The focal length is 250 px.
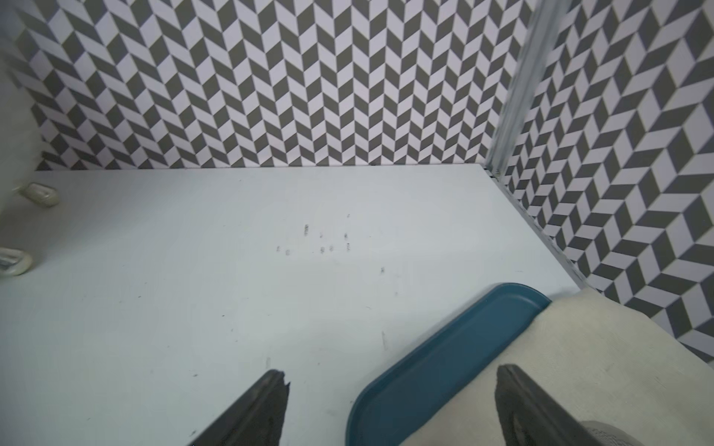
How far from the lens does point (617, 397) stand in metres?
0.168

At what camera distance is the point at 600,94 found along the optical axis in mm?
318

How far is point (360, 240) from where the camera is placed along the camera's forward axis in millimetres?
308

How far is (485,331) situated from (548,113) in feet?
1.184

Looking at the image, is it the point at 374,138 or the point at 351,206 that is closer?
the point at 351,206

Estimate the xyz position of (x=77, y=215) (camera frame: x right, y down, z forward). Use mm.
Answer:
(-375, -17, 324)

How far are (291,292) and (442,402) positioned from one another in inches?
6.19

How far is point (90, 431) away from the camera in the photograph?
0.165 m

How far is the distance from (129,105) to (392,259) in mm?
460

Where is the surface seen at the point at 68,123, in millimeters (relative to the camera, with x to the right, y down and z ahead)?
(-458, -152, 386)

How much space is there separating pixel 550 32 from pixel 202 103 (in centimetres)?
54.5

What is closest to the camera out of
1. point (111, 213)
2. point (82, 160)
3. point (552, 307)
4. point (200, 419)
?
point (200, 419)

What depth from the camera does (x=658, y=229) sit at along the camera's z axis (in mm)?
272

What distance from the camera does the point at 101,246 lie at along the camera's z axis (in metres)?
0.286

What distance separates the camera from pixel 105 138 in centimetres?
40.8

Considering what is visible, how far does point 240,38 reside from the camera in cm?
35.7

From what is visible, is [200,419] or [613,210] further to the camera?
[613,210]

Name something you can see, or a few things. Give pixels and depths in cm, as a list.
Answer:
- blue tray (445, 347): 20.5 cm
- cream cloth (598, 347): 18.8 cm
